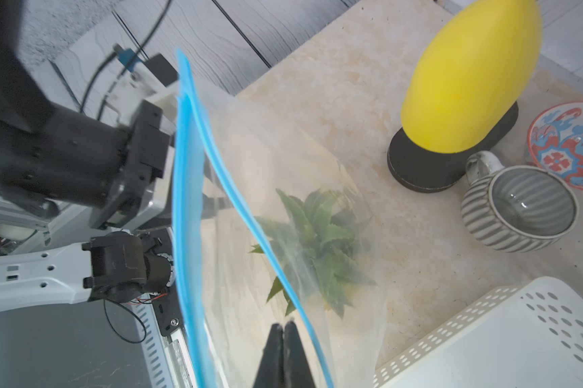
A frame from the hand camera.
Operator: left or right for the cup near (519,210)
Reply in plain English.
Robot: Confirmed: right.
Operator: How far must the jaws travel forward to reach the level of the cup near (519,210)? Report lengths in cm. Reply in plain English.
Robot: Roughly 18.2 centimetres.
